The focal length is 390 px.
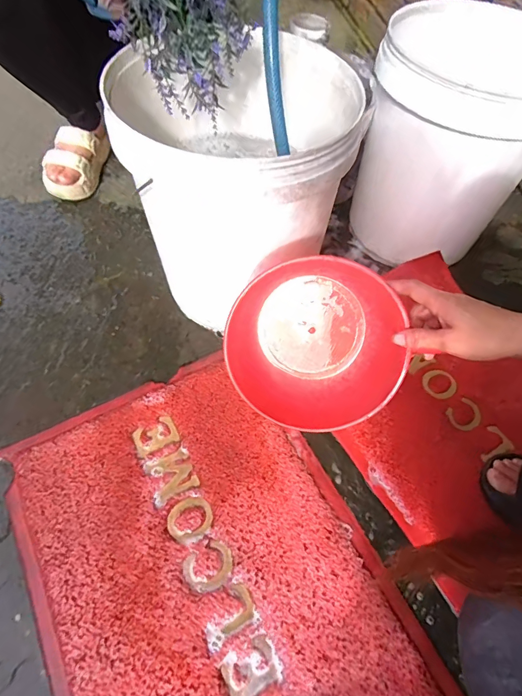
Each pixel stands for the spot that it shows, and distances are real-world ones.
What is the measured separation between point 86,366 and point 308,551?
1.438 feet

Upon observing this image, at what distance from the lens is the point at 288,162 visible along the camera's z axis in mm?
388

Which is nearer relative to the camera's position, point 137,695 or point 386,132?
point 137,695

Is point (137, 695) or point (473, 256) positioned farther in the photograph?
point (473, 256)

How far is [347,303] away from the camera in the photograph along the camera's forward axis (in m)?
0.477

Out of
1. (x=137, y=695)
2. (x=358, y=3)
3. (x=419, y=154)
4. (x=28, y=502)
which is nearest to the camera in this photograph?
(x=137, y=695)

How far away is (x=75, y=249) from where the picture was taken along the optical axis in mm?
777

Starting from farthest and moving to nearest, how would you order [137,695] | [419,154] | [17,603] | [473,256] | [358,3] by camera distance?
[358,3], [473,256], [419,154], [17,603], [137,695]

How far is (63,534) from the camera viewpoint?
503 mm

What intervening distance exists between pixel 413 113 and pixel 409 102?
0.047ft

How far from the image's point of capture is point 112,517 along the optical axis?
512 millimetres

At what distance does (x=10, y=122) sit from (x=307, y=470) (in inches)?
42.18

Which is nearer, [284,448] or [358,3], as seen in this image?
[284,448]

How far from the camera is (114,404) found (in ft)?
1.956

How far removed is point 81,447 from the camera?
55.9cm

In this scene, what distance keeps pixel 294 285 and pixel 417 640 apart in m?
0.448

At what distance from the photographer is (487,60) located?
65.0 centimetres

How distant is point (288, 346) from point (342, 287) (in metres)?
0.101

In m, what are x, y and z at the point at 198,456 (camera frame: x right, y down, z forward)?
(-0.087, 0.153, 0.556)

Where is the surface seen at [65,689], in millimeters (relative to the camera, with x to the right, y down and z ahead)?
(-208, 365, 429)

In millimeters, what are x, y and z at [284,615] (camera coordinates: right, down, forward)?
(29, 316, 461)

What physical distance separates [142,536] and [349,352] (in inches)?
13.89

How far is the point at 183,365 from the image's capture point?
0.650 meters
